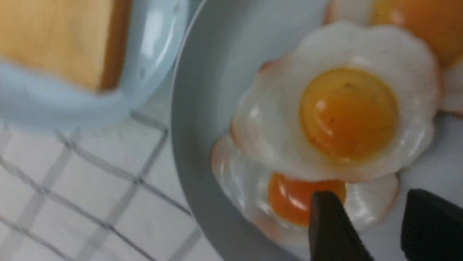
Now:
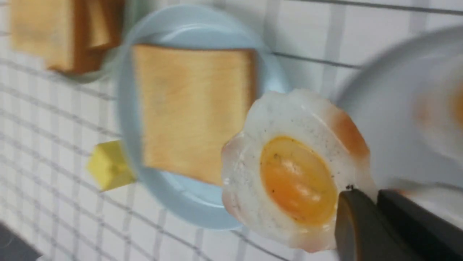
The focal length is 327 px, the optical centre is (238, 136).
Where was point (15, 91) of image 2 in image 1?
out of view
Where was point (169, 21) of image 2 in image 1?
out of view
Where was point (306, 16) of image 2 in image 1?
out of view
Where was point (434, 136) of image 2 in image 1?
[299, 15]
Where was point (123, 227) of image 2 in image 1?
out of view
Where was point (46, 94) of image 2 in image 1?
out of view
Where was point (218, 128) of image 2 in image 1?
out of view
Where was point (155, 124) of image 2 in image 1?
out of view
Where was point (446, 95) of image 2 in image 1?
out of view
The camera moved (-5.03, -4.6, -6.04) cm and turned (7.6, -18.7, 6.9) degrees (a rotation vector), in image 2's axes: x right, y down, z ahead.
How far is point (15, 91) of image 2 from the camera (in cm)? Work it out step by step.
In image 1: out of view, so can't triangulate
Estimated depth ≈ 52.2 cm
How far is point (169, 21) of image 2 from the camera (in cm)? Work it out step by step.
In image 1: out of view, so can't triangulate
Estimated depth ≈ 30.9 cm
